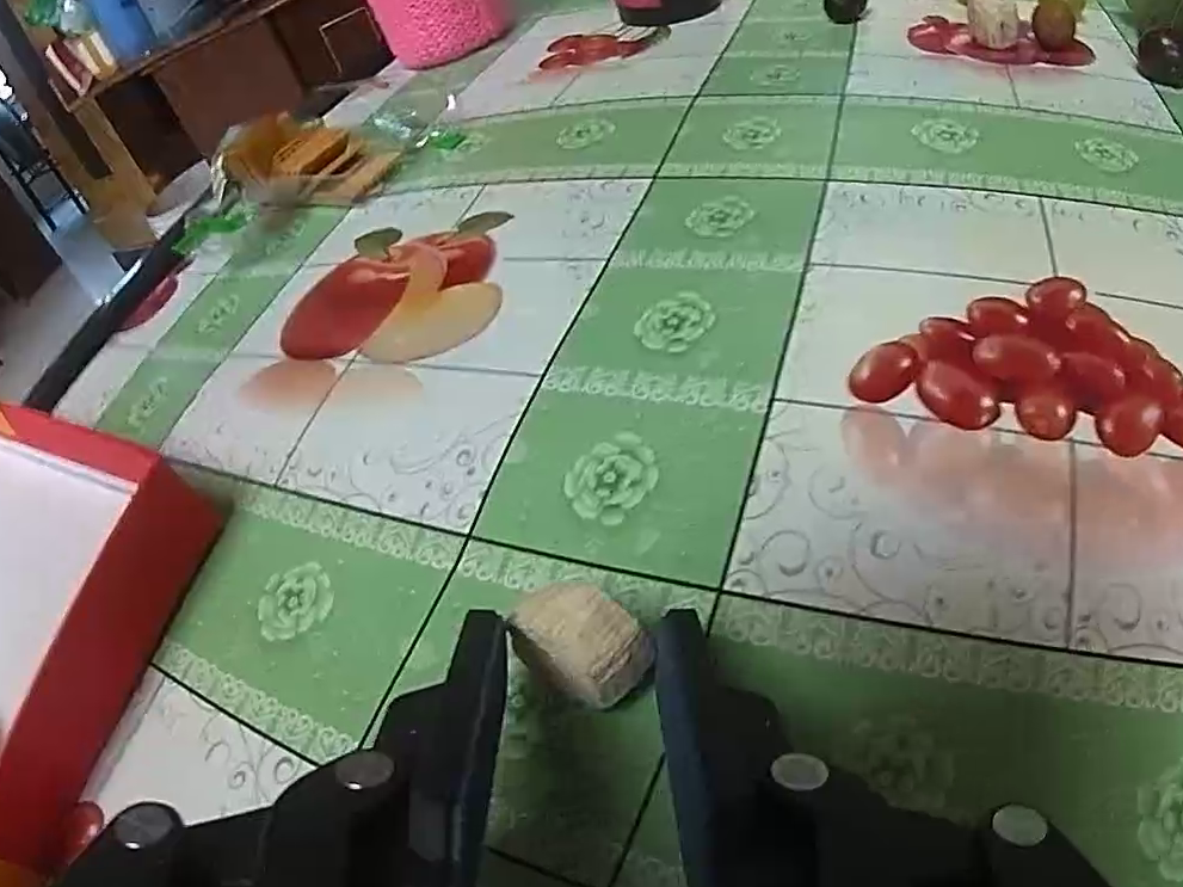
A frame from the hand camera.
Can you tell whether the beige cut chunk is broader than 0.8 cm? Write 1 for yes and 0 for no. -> 1
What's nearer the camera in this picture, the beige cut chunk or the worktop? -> The beige cut chunk
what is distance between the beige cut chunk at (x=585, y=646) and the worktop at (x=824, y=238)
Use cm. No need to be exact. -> 13 cm
